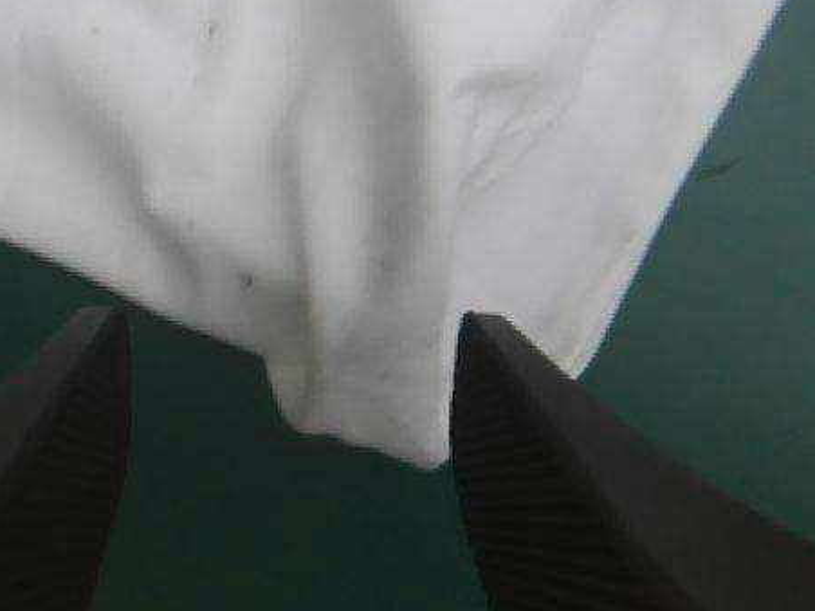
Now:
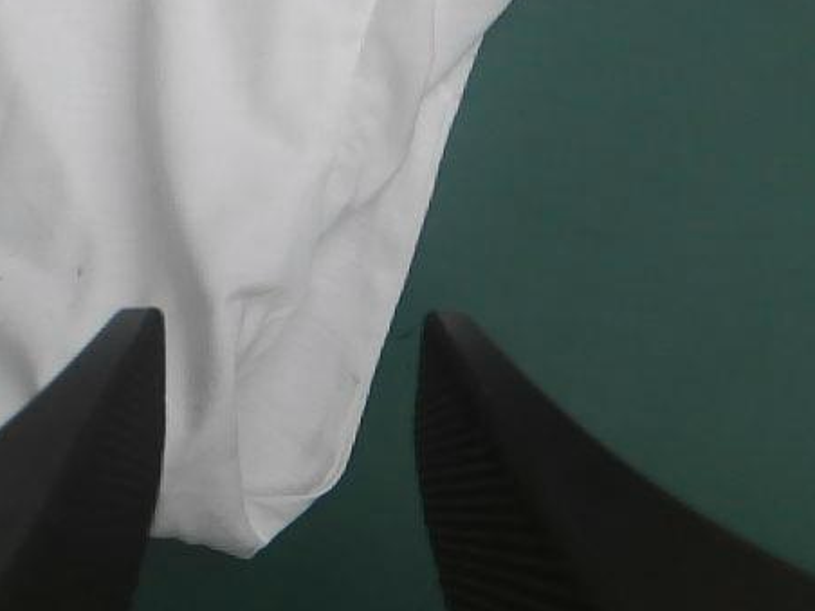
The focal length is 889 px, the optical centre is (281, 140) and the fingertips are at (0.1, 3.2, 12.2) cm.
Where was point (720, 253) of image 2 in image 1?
out of view
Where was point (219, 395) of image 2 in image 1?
[425, 245]
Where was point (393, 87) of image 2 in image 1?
out of view
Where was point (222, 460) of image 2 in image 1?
[415, 347]
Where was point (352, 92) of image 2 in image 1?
out of view
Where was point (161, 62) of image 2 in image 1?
out of view
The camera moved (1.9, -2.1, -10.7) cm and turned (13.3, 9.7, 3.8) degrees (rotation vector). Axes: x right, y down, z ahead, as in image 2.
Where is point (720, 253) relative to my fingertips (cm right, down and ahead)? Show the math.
Same point in image 1: out of view, so can't triangulate
Depth by eye ~ 29.0 cm
Right of the camera = (x - centre x) * depth / focal length = (720 - 281) * 29.0 / 889 = 14.3 cm
Down from the camera = (y - centre y) * depth / focal length = (253 - 140) * 29.0 / 889 = 3.7 cm
From the fingertips = (right, down, depth) - fingertips = (14.3, 3.7, 29.0) - (0.1, 3.2, 12.2) = (14.2, 0.5, 16.8) cm
Between the fingers? no
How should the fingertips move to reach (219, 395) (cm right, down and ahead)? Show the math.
Same point in image 1: (425, 245)
Lens distortion: small
Without the rotation = (425, 245) rotated by (-13.3, -9.7, -3.8) degrees = (290, 456)
Disparity in x = 290 - 219 = 71 px
Pixels from centre = 290 - 281 = 9 px
Depth = (focal length * move right - pixels from centre * move ahead) / disparity = (889 * 1.9 - 9 * (-10.7)) / 71 = (1689.1 - (-96.3)) / 71 = 1785.4 / 71 = 25.1 cm
Right of the camera = (x - centre x) * depth / focal length = (219 - 281) * 25.1 / 889 = -1.8 cm
Down from the camera = (y - centre y) * depth / focal length = (395 - 140) * 25.1 / 889 = 7.2 cm
From the fingertips = (right, down, depth) - fingertips = (-1.8, 7.2, 25.1) - (0.1, 3.2, 12.2) = (-1.9, 4.0, 12.9) cm
Between the fingers? no
